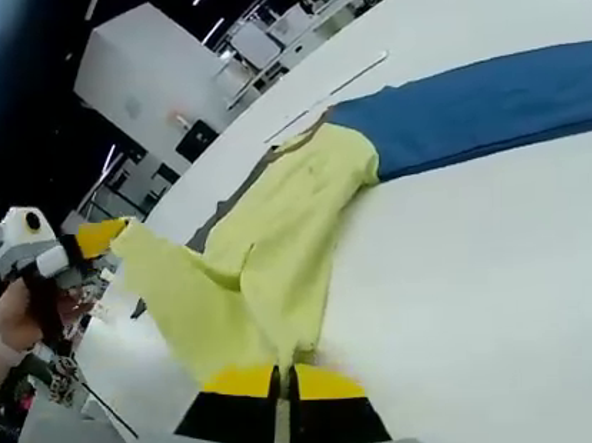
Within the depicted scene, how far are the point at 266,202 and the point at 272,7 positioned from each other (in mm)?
4164

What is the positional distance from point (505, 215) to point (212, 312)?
7.94 inches

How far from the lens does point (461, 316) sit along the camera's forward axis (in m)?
0.12

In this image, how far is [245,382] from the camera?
0.09 metres

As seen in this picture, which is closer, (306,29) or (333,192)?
(333,192)

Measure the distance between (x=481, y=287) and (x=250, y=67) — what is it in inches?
105.28

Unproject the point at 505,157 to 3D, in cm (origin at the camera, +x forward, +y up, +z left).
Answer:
(14.7, 3.8, -12.6)

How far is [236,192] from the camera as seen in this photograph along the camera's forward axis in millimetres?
506

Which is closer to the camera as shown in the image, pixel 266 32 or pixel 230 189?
pixel 230 189

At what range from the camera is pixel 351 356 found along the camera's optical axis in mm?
151

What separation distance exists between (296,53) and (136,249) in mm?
2290

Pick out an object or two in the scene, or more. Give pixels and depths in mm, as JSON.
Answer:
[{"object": "blue sleeve", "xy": [519, 103], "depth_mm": 152}, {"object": "yellow hem", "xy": [233, 300], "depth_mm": 227}]

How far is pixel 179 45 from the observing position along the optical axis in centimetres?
264.5

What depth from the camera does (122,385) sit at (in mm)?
373

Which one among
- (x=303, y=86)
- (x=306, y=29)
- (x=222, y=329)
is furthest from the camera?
(x=306, y=29)

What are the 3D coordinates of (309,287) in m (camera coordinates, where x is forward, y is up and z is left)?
(0.205, -0.046, -0.010)

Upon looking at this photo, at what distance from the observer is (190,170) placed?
1.33m

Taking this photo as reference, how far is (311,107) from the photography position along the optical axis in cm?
49.9
